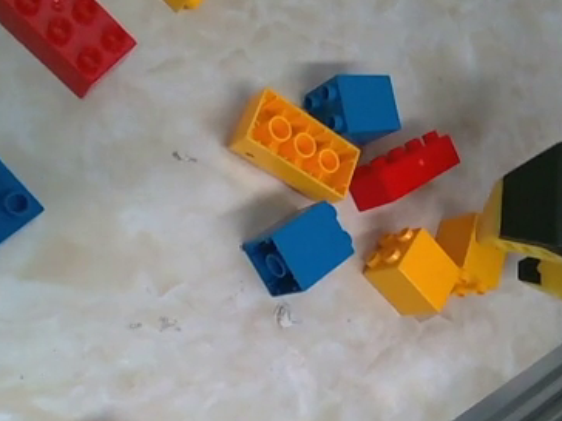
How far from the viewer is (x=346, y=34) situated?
37.8 centimetres

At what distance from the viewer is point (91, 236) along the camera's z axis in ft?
0.906

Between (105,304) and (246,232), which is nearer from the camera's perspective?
(105,304)

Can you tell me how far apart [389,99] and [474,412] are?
0.671ft

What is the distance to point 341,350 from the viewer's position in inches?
13.02

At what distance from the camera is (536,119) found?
46.4 cm

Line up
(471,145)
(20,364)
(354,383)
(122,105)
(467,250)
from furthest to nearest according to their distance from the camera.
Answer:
(471,145) > (467,250) > (354,383) > (122,105) > (20,364)

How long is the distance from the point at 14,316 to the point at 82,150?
79 mm

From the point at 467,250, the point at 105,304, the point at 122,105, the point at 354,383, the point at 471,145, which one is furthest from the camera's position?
the point at 471,145

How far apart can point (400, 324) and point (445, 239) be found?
0.062 meters

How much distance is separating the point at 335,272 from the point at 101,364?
0.136m

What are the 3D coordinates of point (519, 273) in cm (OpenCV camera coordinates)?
(15.1, 4.0, 37.3)

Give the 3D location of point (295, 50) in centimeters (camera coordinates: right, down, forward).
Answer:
(0.9, -9.1, 35.6)

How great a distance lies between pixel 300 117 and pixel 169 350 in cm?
13.5

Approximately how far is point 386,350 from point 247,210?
0.382 feet

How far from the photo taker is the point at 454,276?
1.125ft

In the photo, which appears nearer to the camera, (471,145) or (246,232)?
(246,232)

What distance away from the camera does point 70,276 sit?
26.8 cm

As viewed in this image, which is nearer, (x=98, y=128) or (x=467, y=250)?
(x=98, y=128)

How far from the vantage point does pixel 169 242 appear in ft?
0.964

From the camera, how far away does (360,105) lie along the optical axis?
0.331 meters

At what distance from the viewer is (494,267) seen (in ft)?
1.190

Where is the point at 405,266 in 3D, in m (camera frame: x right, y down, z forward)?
(0.067, 0.030, 0.325)
